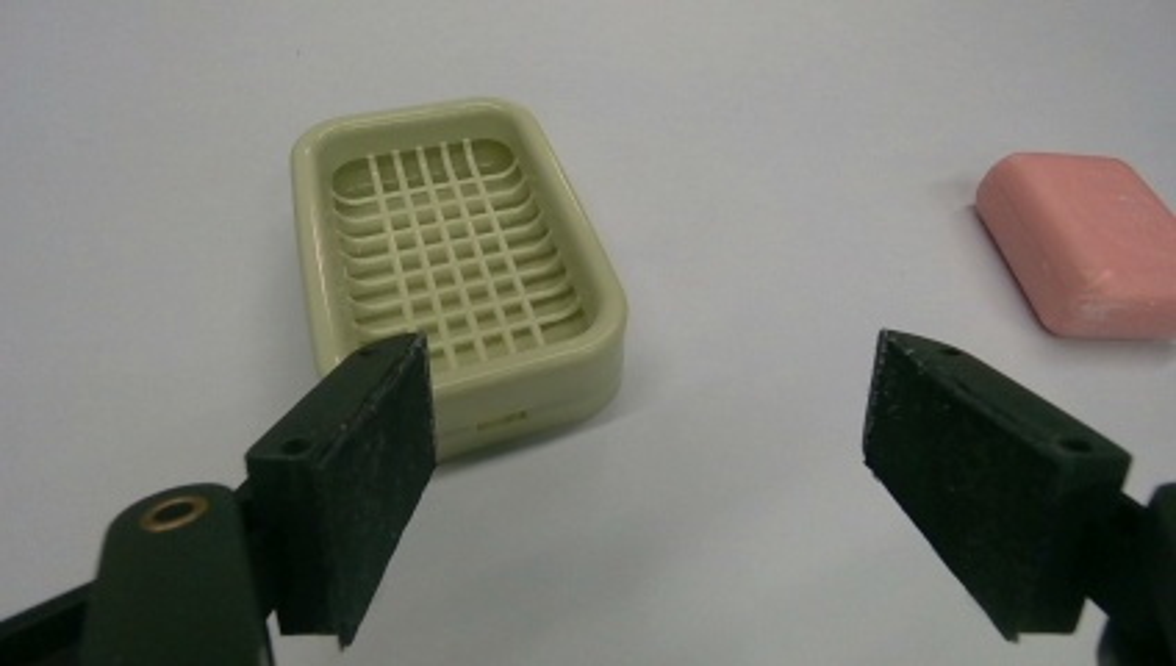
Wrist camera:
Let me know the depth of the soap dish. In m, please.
About 0.193 m.
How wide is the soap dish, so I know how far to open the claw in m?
About 0.084 m.
